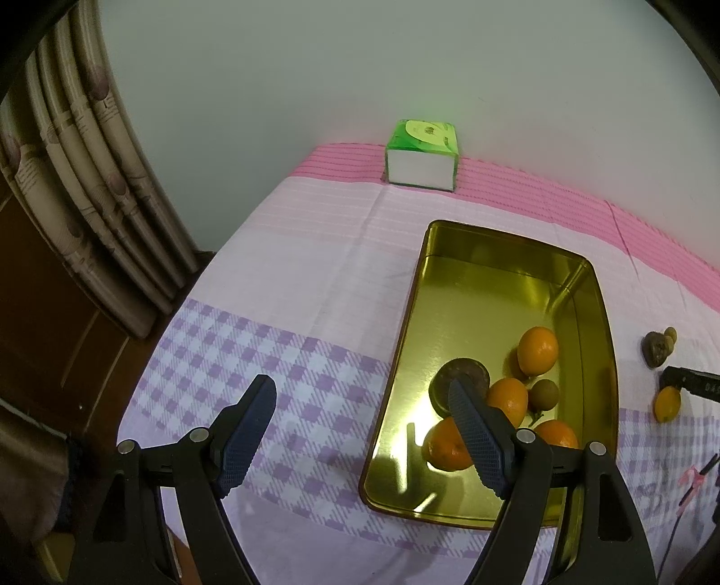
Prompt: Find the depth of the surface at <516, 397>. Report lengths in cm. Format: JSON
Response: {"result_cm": 16.0}

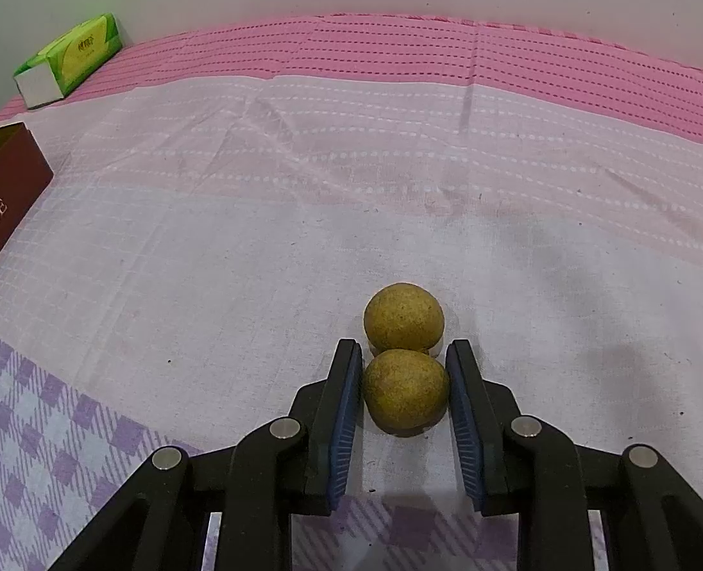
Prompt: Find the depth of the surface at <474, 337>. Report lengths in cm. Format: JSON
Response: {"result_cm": 13.0}

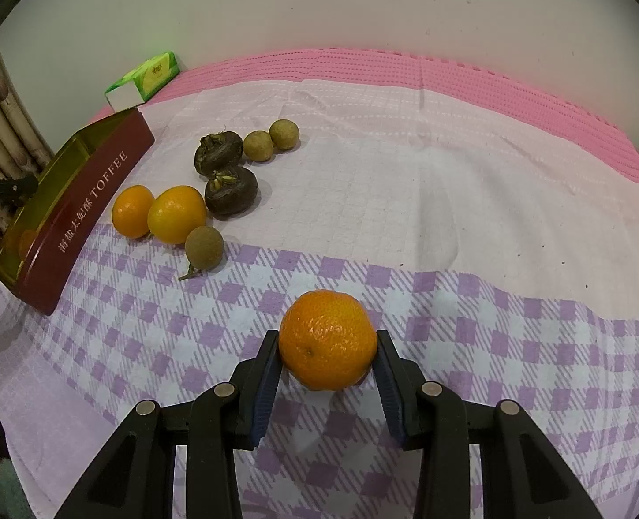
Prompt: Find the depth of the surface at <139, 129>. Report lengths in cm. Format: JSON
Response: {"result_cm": 22.9}

